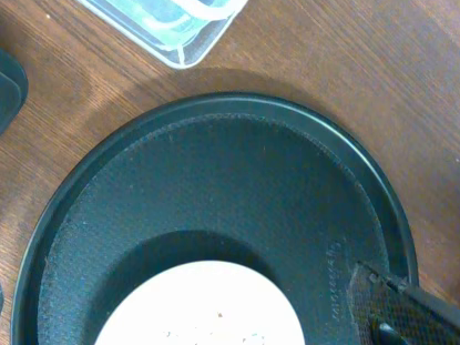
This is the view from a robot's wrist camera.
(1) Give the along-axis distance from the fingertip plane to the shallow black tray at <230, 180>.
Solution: Approx. 20.7 cm
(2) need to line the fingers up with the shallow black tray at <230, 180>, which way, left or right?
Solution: Right
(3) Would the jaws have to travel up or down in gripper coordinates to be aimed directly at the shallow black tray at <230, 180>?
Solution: Down
